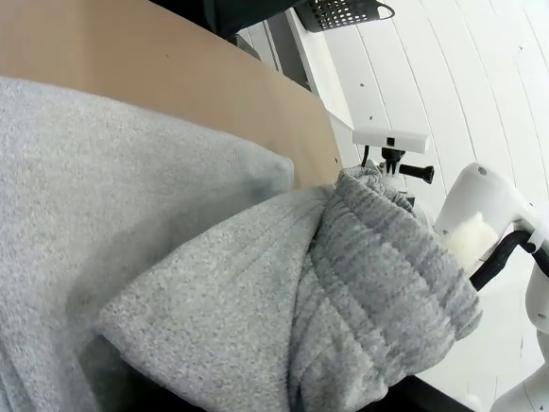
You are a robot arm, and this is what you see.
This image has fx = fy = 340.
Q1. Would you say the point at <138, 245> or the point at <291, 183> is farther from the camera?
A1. From the camera's viewpoint, the farther of the point at <138, 245> and the point at <291, 183> is the point at <291, 183>.

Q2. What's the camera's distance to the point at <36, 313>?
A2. The distance from the camera to the point at <36, 313> is 8.8 centimetres.

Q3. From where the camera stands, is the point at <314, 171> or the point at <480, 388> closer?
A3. Comparing the point at <314, 171> and the point at <480, 388>, the smaller distance from the camera belongs to the point at <314, 171>.

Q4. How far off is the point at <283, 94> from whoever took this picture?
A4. Seen from the camera, the point at <283, 94> lies at a depth of 42.2 centimetres.

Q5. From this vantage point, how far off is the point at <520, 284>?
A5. The z-distance from the camera to the point at <520, 284> is 144.0 centimetres.

